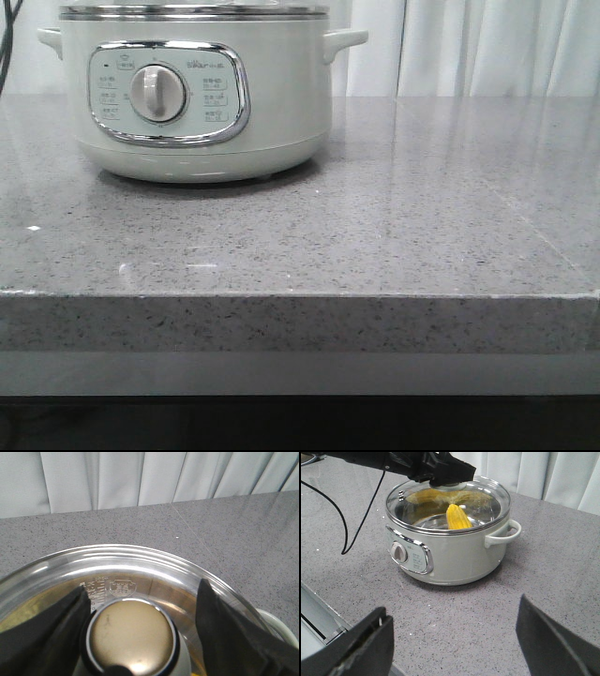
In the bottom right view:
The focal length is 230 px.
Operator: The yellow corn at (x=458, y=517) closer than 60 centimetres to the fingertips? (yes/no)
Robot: yes
